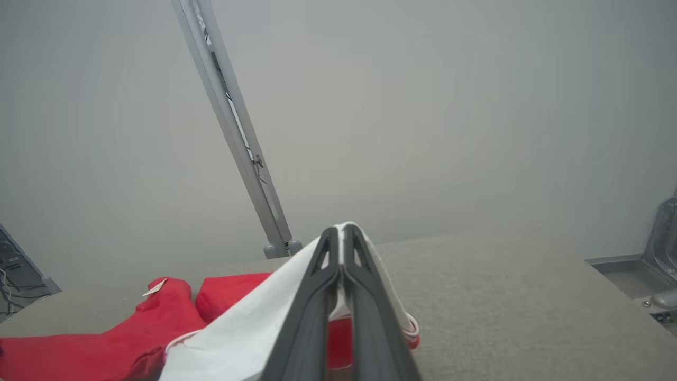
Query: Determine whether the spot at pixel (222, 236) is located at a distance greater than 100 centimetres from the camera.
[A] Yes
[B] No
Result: B
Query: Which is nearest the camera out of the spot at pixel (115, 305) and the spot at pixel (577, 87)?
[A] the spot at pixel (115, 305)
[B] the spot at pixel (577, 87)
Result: A
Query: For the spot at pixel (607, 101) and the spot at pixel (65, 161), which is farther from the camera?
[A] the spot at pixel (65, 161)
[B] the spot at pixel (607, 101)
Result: A
